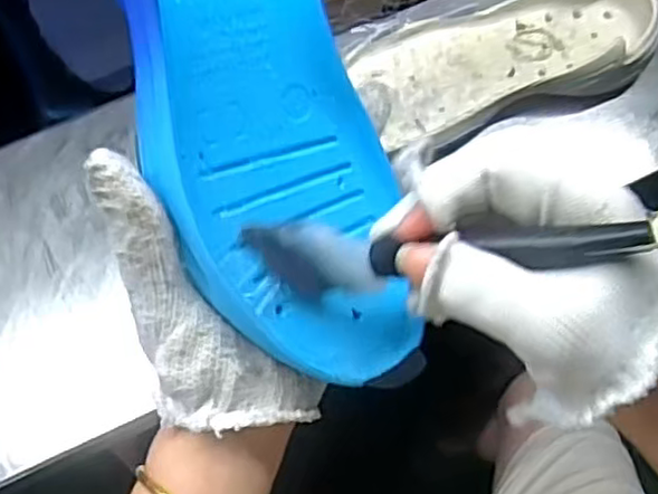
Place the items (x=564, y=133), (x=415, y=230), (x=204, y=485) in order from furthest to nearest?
(x=564, y=133) > (x=204, y=485) > (x=415, y=230)

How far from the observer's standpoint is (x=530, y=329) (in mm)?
239

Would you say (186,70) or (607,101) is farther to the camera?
(607,101)

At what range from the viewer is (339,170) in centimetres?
33.3

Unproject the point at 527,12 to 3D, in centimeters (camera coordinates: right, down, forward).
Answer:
(15.7, -18.2, 59.8)

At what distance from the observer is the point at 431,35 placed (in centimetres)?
59.7

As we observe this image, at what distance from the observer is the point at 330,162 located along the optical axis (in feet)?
1.087

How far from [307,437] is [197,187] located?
0.689 metres

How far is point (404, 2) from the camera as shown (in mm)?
622

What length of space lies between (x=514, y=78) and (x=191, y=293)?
0.373 meters

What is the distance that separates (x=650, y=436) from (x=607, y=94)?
39.3cm

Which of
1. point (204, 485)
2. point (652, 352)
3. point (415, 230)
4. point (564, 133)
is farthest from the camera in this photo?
point (564, 133)

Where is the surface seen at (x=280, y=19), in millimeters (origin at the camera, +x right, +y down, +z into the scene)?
(-18, -89, 310)

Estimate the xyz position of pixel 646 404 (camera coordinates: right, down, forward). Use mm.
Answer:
(112, 55, 253)

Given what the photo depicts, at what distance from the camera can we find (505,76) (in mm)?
585

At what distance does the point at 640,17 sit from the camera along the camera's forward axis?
57.9cm

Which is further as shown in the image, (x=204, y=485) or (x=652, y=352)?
(x=204, y=485)

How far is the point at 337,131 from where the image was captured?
0.331 meters

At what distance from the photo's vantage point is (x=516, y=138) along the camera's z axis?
58.4cm

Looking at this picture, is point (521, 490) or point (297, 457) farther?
point (297, 457)

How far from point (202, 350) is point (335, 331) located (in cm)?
5.7

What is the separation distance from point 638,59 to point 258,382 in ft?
1.351

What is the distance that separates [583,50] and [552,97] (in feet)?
0.139
